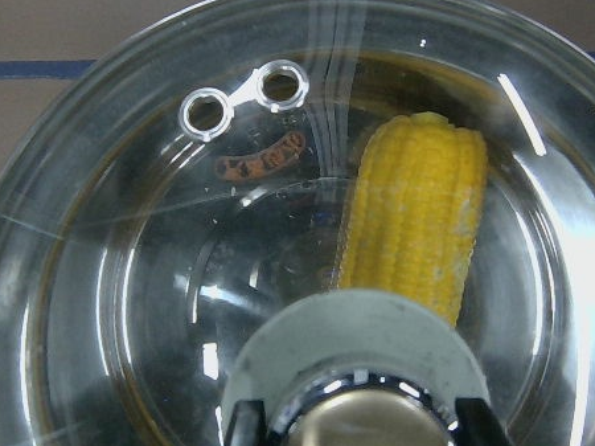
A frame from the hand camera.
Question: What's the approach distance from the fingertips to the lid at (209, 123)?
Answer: The lid at (209, 123): 0.064 meters.

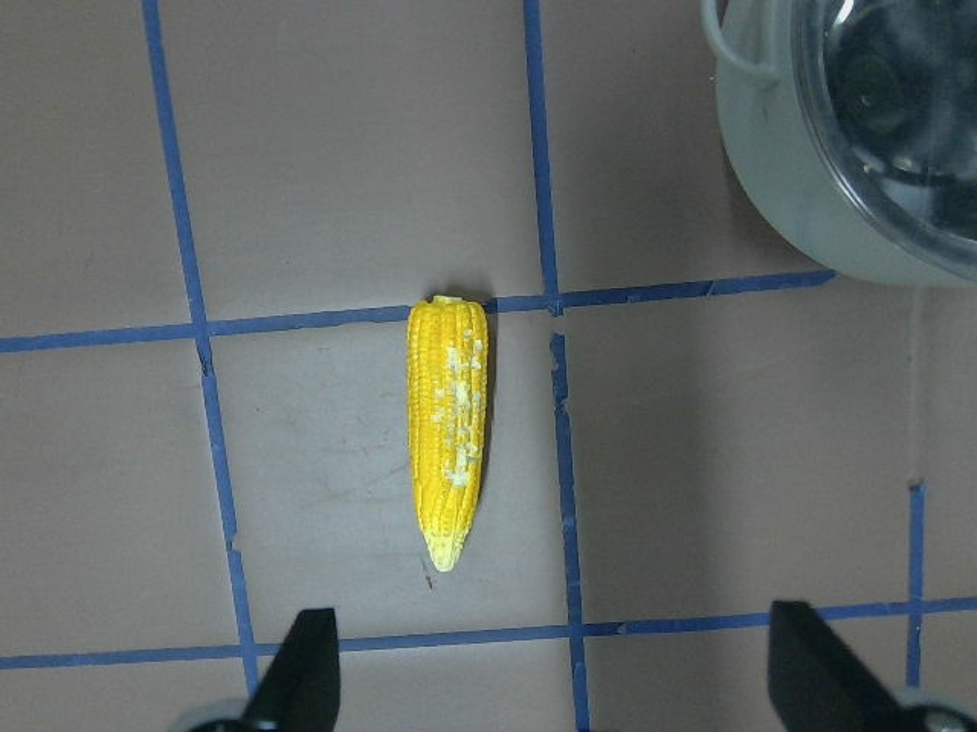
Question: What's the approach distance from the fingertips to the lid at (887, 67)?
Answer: The lid at (887, 67): 0.259 meters.

